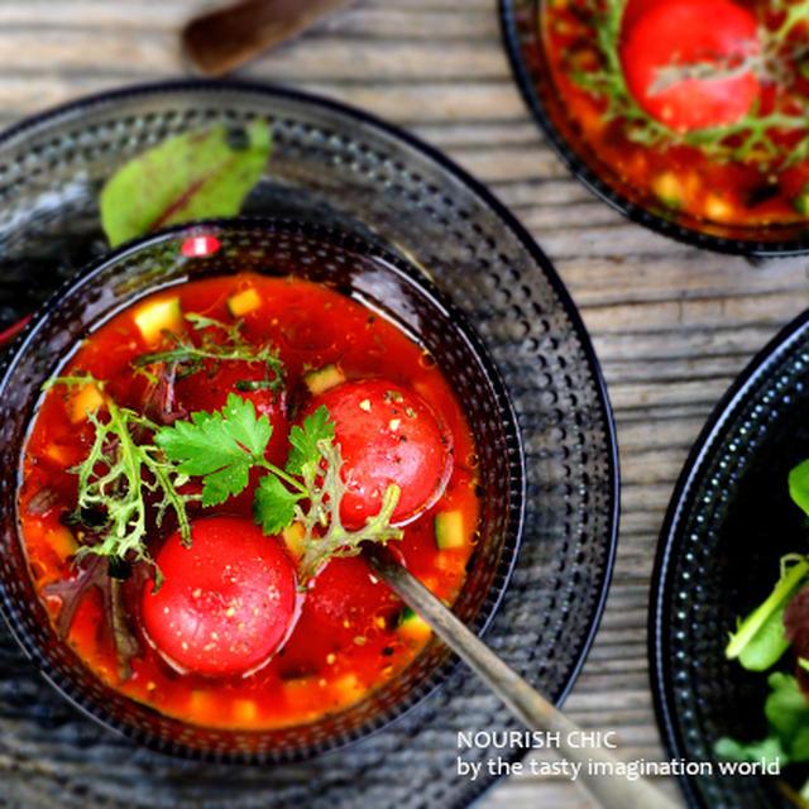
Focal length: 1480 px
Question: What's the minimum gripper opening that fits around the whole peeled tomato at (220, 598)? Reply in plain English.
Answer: 3.4 centimetres

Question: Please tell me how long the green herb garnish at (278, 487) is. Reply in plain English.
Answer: It's about 5.5 centimetres long.

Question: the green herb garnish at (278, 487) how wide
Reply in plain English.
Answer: 2.8 centimetres or so.

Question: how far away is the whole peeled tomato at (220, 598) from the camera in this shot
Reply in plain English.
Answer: 33.2 centimetres.

